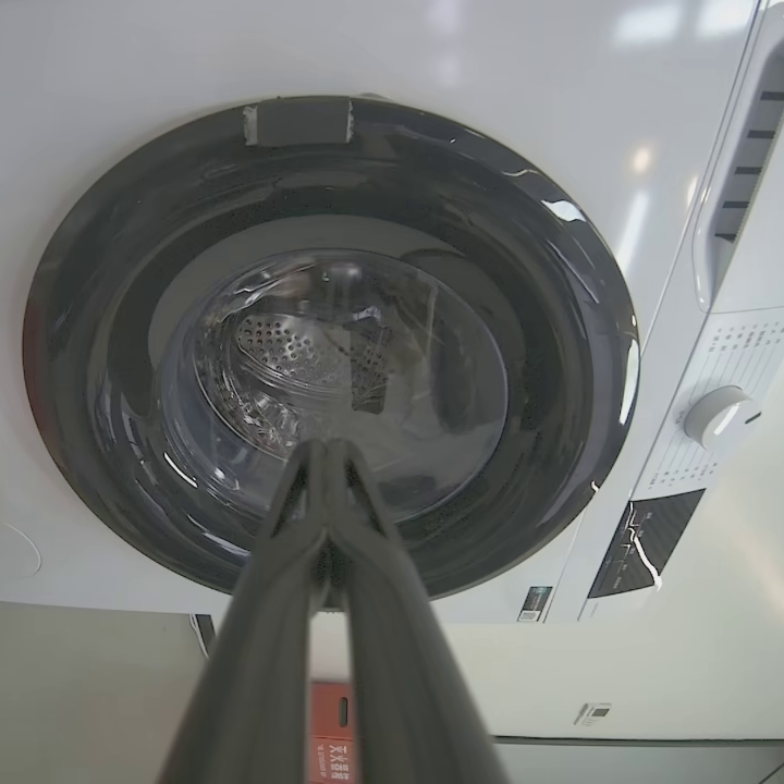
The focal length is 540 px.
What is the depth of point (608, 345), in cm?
42.9
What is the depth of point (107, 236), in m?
0.400
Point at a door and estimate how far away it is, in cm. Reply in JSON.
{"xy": [94, 359], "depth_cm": 45.8}
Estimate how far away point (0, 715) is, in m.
0.781
